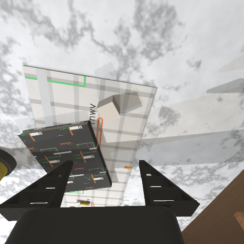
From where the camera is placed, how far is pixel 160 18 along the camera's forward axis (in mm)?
184

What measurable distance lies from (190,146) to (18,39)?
40.0 cm

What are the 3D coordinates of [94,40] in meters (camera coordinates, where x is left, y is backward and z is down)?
(0.043, -0.197, -0.126)

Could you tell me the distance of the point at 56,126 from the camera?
0.904ft

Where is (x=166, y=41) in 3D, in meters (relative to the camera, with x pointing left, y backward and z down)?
(-0.068, -0.199, -0.126)

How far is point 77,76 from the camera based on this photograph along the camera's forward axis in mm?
222

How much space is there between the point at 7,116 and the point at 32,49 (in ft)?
0.510

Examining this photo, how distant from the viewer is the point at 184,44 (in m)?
0.201

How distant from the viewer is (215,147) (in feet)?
1.050

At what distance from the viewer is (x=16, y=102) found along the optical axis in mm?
249

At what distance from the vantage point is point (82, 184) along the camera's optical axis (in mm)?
364

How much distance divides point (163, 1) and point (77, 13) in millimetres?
120

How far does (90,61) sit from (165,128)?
0.204 m

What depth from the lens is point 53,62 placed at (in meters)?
0.212

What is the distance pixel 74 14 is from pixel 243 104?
346 mm

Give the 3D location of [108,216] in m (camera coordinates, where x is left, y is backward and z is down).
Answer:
(0.008, -0.072, 0.054)

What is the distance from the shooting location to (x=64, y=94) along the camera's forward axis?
239 millimetres

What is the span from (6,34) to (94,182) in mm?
362

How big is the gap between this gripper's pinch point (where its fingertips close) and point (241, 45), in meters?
0.273
